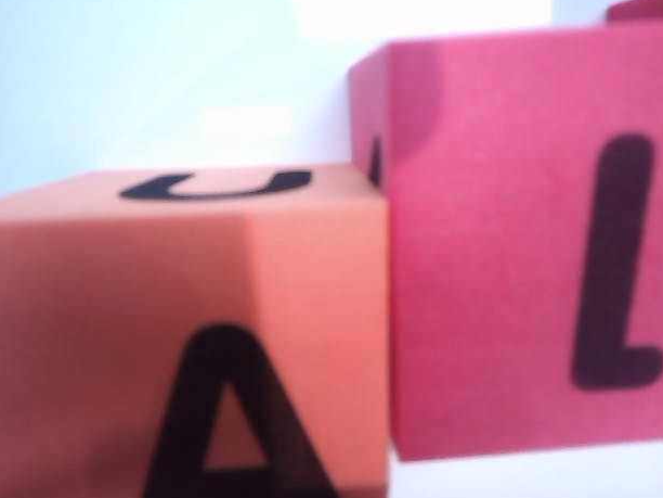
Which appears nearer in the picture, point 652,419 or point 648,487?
point 652,419

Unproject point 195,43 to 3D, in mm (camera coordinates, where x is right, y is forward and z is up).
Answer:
(-26, 94, 39)

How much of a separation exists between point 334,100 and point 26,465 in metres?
0.077

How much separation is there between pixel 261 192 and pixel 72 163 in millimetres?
57

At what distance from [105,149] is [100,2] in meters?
0.027

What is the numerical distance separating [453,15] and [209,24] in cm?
4.6

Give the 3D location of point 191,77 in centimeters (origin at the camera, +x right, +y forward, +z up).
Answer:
(-2.7, 9.5, 3.3)

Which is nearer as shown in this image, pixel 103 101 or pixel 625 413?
pixel 625 413

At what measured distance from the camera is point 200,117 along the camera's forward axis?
97 mm

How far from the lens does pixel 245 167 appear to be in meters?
0.098

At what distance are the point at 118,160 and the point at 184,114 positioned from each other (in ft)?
0.053

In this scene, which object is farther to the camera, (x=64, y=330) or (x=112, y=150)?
(x=112, y=150)

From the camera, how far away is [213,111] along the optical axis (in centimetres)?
9.7

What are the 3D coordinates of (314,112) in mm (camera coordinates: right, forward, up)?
(-3, 98, 27)

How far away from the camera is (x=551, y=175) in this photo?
0.174 ft

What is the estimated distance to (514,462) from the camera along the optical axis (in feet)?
0.407

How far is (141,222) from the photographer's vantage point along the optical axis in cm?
5.2

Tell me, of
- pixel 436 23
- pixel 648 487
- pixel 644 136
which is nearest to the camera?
pixel 644 136

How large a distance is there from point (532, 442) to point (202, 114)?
80 mm

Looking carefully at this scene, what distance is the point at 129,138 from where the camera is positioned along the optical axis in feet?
0.321

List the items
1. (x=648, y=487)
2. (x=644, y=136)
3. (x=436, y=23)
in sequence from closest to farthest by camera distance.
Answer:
1. (x=644, y=136)
2. (x=436, y=23)
3. (x=648, y=487)

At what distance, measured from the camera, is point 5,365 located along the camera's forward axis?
2.15 inches

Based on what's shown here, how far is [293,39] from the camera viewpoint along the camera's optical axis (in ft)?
0.309
